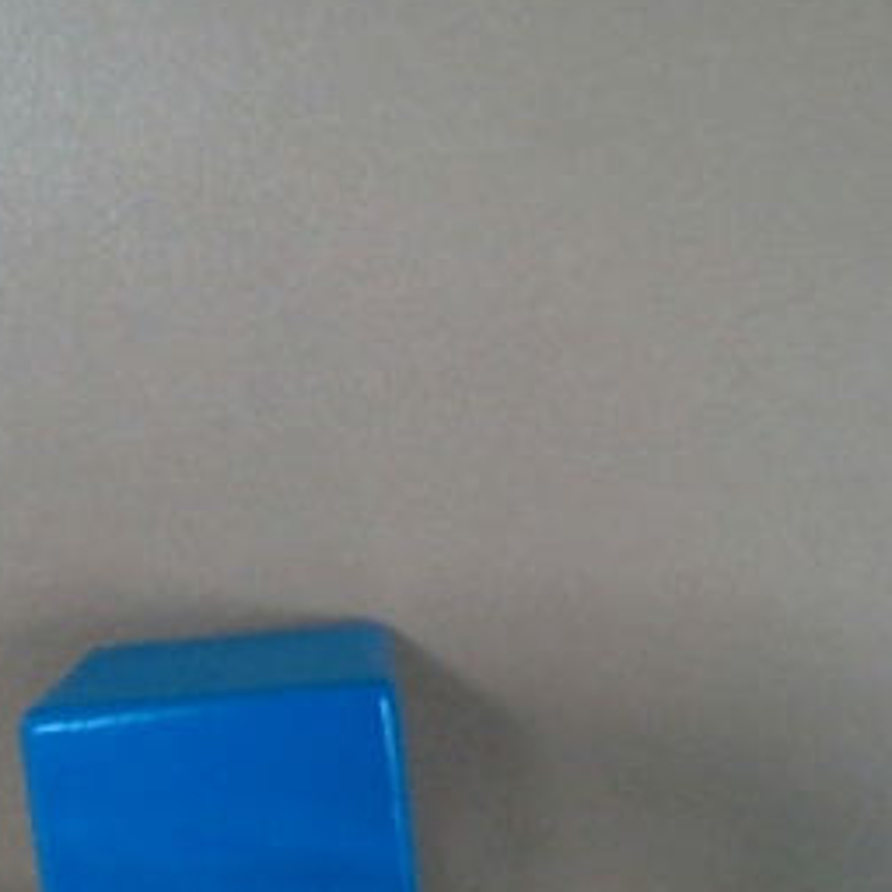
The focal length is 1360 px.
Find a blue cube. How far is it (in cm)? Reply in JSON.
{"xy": [229, 837], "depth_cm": 17.7}
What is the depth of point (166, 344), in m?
0.219
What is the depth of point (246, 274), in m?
0.218
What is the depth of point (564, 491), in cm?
21.9
